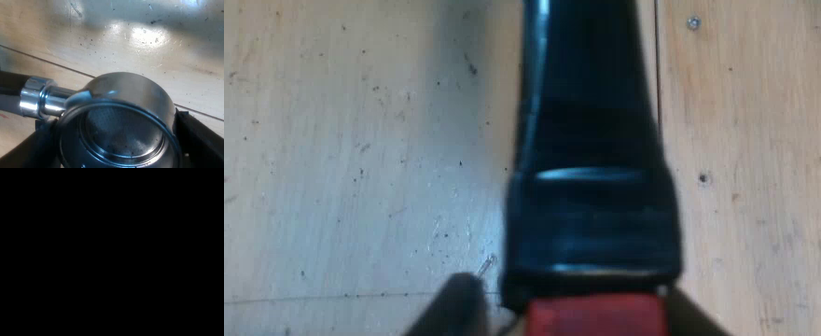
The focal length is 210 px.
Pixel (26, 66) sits 31.2 centimeters from the camera.
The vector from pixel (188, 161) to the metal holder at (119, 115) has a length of 4.0 centimeters.
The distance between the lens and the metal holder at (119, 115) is 11.7 centimeters.
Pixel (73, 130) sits 11.5 centimeters from the camera.
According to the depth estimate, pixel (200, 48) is 20.4 centimeters from the camera.
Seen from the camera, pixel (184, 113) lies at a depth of 10.4 centimeters.
